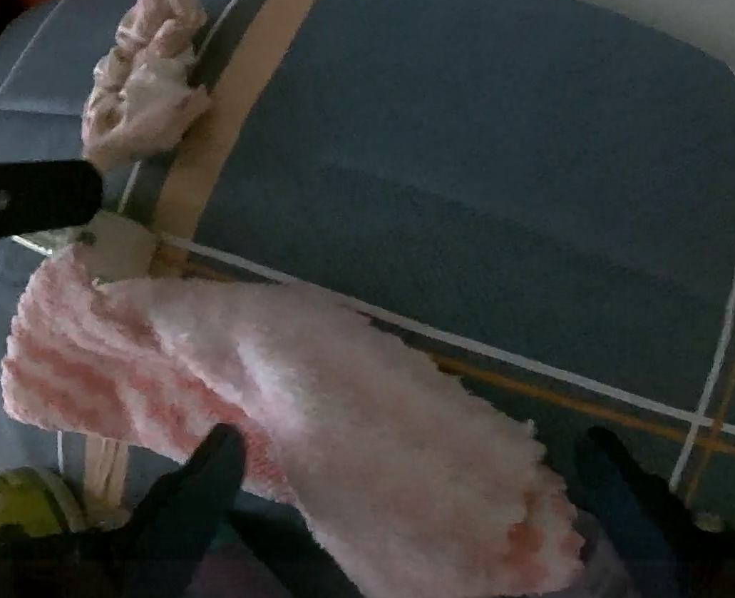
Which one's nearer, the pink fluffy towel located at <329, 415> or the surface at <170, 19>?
the pink fluffy towel located at <329, 415>
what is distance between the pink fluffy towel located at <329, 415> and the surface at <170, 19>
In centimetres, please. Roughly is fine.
17 cm
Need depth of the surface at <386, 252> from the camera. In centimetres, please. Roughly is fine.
14 cm
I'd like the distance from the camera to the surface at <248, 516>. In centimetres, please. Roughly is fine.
14 cm
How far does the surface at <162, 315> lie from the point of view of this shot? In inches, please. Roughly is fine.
4 in
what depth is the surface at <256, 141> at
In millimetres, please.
154 mm
